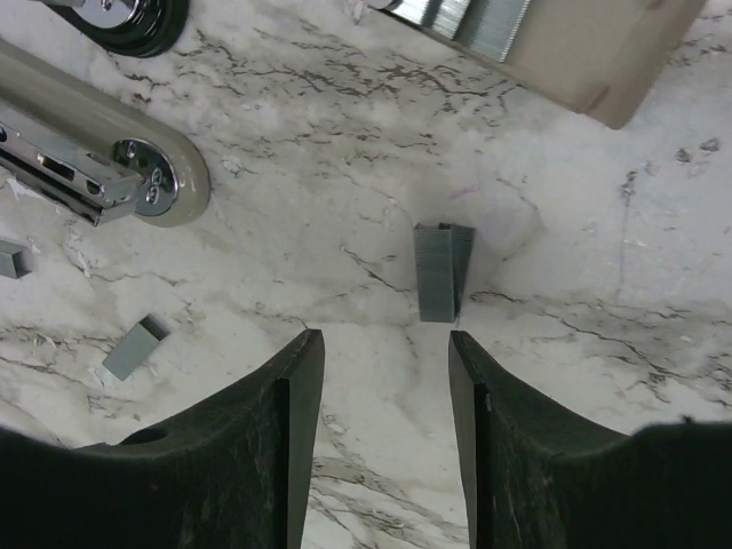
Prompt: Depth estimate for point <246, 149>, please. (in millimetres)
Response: 177 millimetres

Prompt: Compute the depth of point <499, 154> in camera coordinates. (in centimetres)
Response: 15.3 centimetres

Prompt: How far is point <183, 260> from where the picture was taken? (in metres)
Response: 0.205 metres

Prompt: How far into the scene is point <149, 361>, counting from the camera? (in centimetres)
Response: 23.6 centimetres

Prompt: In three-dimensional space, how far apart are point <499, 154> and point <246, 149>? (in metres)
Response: 0.087 metres

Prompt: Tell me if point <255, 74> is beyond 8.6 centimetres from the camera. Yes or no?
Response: yes

